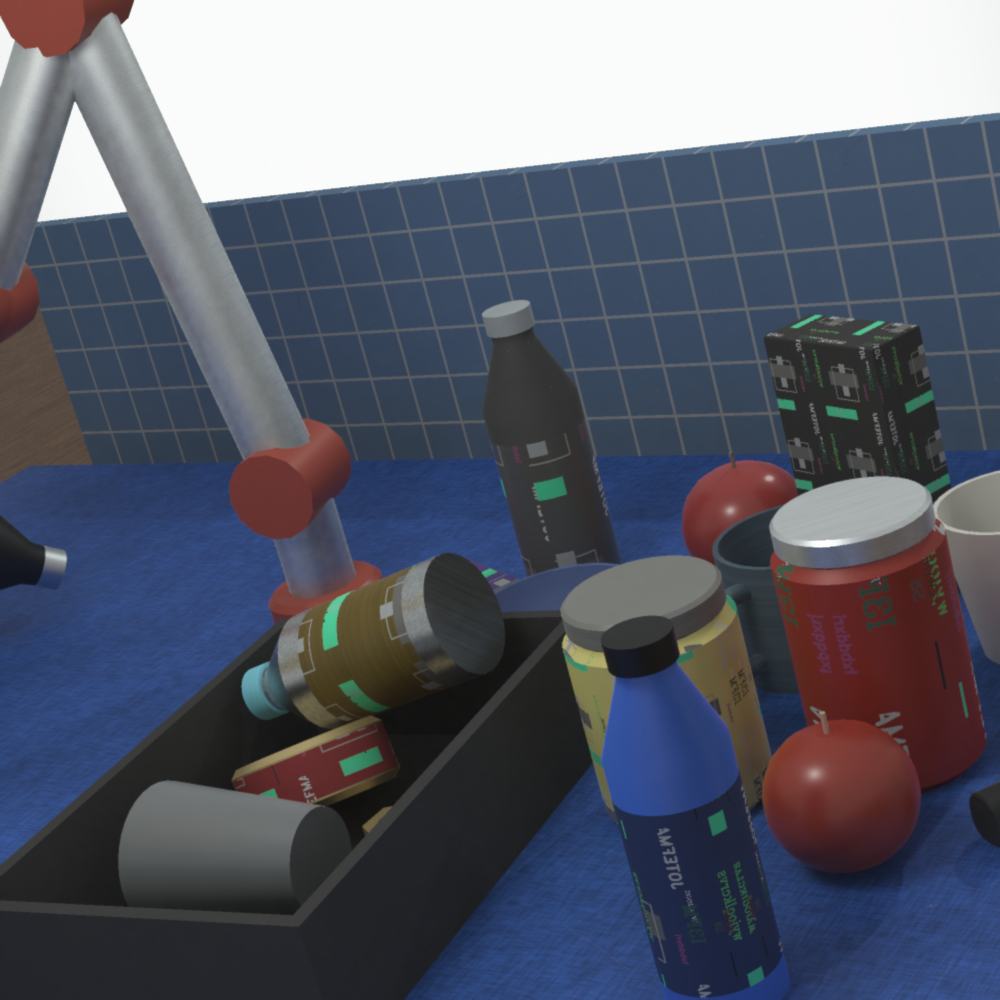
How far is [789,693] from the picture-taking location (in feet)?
3.899

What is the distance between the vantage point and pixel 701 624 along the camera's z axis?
1.043 metres

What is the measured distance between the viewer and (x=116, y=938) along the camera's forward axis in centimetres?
99.0

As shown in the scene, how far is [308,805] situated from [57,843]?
132mm

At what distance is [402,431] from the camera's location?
6.032 feet

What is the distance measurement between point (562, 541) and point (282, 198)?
0.578 meters

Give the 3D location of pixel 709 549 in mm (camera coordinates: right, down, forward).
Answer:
(125, 30, 1307)

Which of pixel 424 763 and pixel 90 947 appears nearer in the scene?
pixel 90 947

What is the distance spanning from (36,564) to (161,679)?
20.2cm

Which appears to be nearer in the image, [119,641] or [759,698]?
[759,698]

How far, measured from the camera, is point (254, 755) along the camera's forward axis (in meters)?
1.231

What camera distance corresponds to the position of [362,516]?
163.7 cm

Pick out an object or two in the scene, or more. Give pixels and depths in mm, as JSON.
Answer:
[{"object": "cup", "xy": [226, 850], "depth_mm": 1051}]

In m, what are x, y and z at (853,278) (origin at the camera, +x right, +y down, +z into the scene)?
(0.248, -0.155, 1.539)

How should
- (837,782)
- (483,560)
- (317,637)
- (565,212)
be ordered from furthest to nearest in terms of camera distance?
(565,212)
(483,560)
(317,637)
(837,782)

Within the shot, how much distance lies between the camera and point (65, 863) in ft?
3.582

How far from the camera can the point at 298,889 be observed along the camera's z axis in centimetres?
104.1

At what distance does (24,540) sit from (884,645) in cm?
77.1
